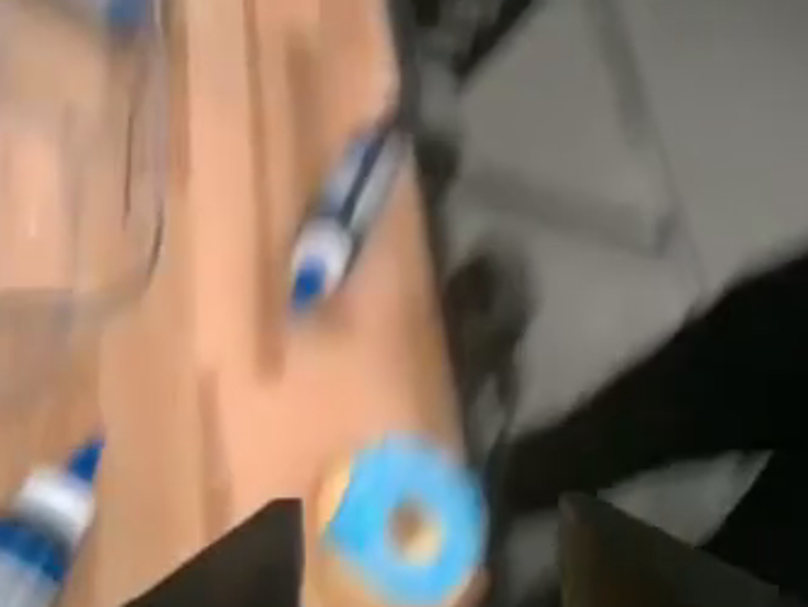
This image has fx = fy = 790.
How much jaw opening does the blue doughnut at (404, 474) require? 0.07 m
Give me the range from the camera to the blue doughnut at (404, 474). 0.37 m
